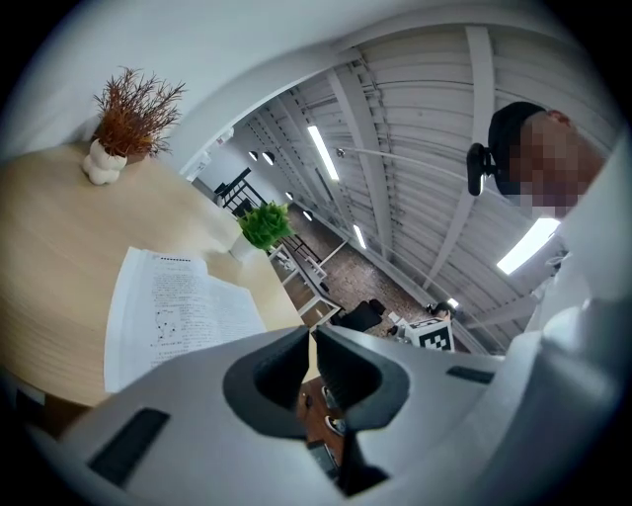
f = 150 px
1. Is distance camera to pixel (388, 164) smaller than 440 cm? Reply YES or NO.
YES
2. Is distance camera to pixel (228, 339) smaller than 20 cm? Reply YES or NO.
NO
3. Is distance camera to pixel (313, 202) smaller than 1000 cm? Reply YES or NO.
YES
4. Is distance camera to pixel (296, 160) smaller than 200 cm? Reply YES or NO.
NO
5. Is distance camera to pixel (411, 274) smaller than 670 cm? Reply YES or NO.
YES
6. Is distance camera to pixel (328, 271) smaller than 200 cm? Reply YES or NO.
NO
